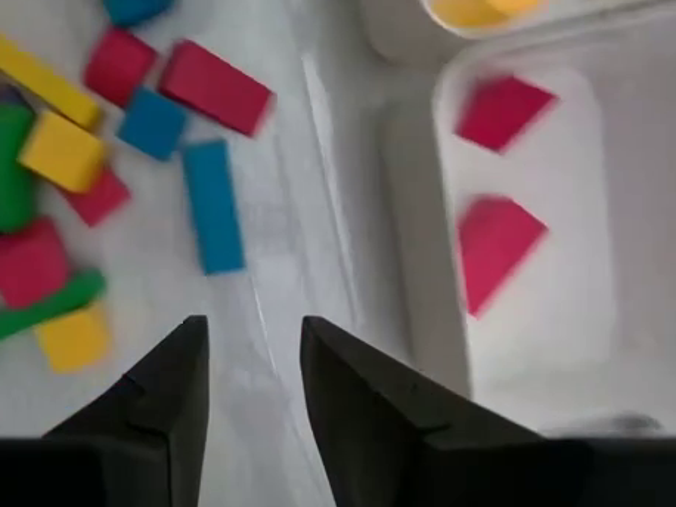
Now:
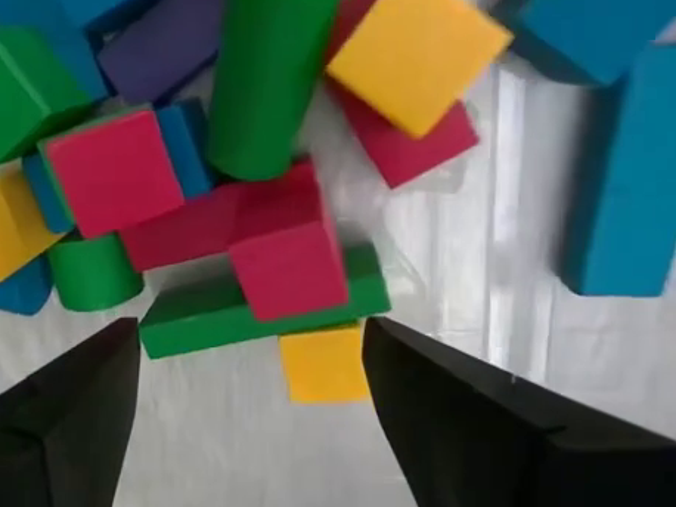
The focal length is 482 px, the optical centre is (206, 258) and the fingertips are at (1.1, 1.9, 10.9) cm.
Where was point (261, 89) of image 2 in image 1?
out of view
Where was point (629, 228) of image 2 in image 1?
[215, 232]
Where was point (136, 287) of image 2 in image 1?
out of view
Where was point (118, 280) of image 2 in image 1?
out of view
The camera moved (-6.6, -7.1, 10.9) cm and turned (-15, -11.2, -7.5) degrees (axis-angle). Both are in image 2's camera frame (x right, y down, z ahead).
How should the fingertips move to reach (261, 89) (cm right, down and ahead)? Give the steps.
Match in image 1: out of view, so can't triangulate
Depth ≈ 13.0 cm
Right of the camera = (x - centre x) × depth / focal length = (261 - 206) × 13.0 / 482 = 1.5 cm
Down from the camera = (y - centre y) × depth / focal length = (89 - 258) × 13.0 / 482 = -4.6 cm
From the fingertips = (right, down, depth) - fingertips = (1.5, -4.6, 13.0) - (1.1, 1.9, 10.9) = (0.4, -6.5, 2.1) cm
Between the fingers? no
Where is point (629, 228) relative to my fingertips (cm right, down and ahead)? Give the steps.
Match in image 1: (215, 232)
Lens distortion: small
Without the rotation = (215, 232) rotated by (15, 11.2, 7.5) degrees = (326, 106)
Disparity in x = 326 - 629 = -303 px
Pixels from centre = 326 - 206 = 120 px
Depth = (focal length × move right - pixels from centre × move ahead) / disparity = (482 × (-6.6) - 120 × 10.9) / (-303) = (-3181.2 - 1308) / (-303) = -4489.2 / (-303) = 14.8 cm
Right of the camera ≈ 13.2 cm
Down from the camera ≈ -0.9 cm
From the fingertips = (right, down, depth) - fingertips = (13.2, -0.9, 14.8) - (1.1, 1.9, 10.9) = (12.1, -2.8, 3.9) cm
Between the fingers? no
